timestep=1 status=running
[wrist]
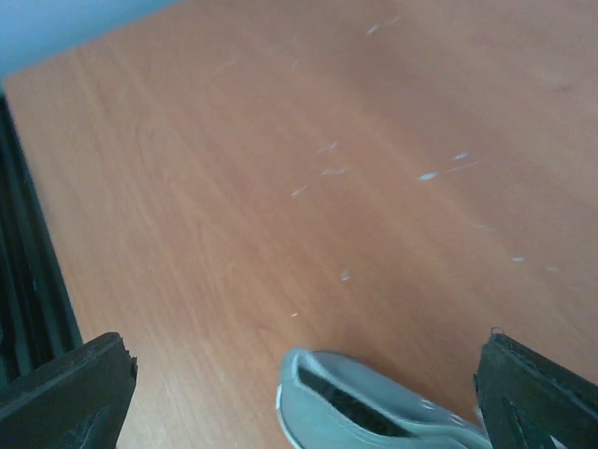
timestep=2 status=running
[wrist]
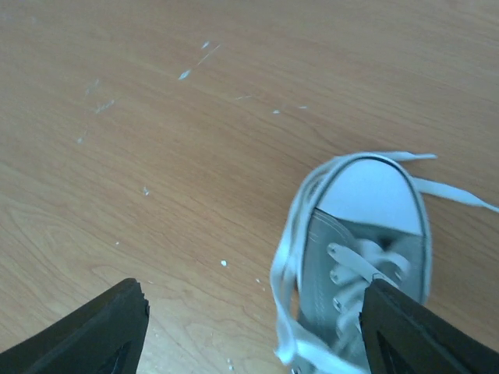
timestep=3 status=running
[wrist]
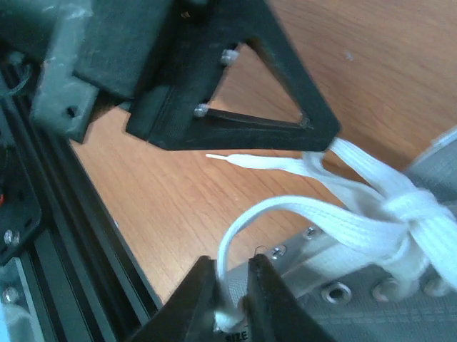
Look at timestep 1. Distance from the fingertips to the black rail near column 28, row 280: 12.8 in.
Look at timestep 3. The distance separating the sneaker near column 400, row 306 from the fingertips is 2.3 in.
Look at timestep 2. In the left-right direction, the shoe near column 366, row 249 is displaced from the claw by 2.8 in to the right.
